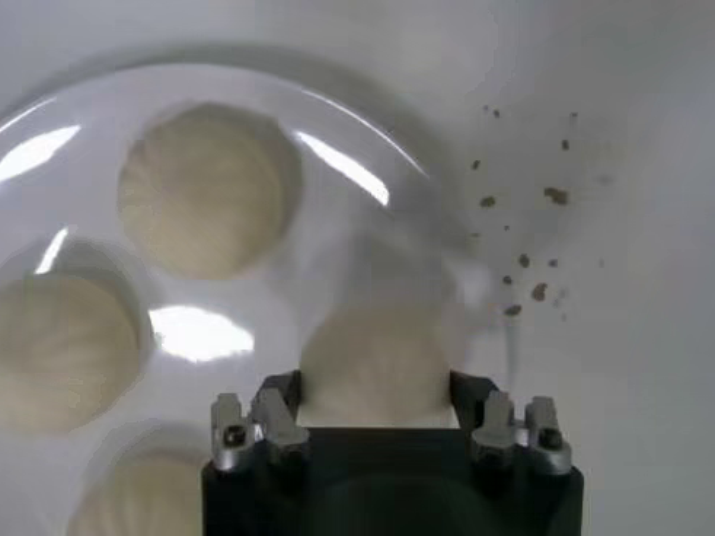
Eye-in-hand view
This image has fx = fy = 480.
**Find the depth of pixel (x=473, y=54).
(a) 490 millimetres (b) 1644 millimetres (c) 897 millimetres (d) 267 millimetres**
(d) 267 millimetres

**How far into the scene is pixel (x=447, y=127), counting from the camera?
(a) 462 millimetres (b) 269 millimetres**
(b) 269 millimetres

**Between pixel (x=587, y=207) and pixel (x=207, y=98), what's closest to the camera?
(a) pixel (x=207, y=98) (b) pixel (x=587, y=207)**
(a) pixel (x=207, y=98)

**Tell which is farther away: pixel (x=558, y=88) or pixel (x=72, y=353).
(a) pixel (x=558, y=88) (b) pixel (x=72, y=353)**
(a) pixel (x=558, y=88)

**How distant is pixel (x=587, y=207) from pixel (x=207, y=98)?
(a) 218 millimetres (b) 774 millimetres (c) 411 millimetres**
(a) 218 millimetres

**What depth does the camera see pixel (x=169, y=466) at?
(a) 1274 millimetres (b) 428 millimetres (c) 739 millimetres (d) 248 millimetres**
(d) 248 millimetres

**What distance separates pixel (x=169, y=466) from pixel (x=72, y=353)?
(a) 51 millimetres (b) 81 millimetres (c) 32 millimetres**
(b) 81 millimetres

